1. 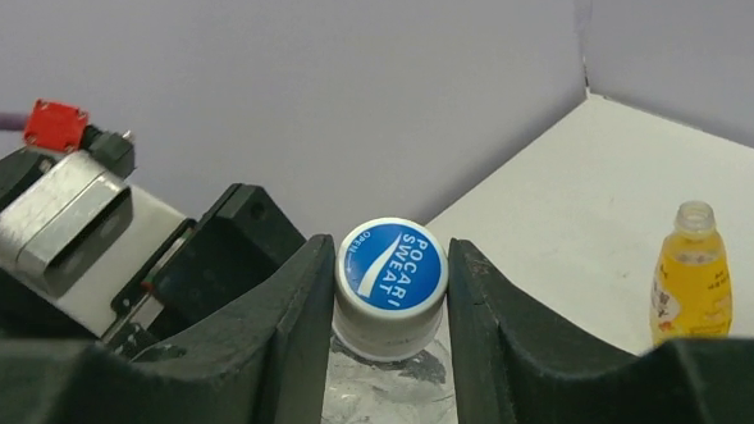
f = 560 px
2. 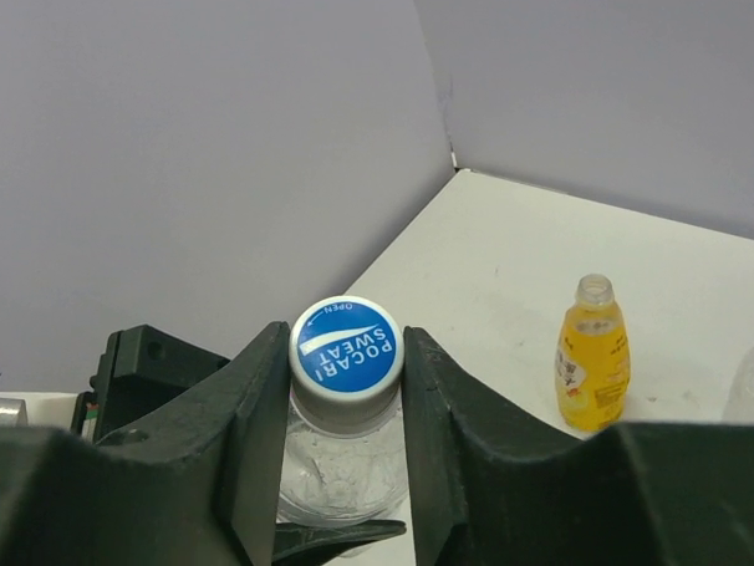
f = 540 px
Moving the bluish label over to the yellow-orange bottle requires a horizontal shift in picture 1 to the right.
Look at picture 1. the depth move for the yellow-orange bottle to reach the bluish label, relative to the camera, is closer
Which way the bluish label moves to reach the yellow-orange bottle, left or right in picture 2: right.
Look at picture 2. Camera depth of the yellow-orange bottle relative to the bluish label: farther.
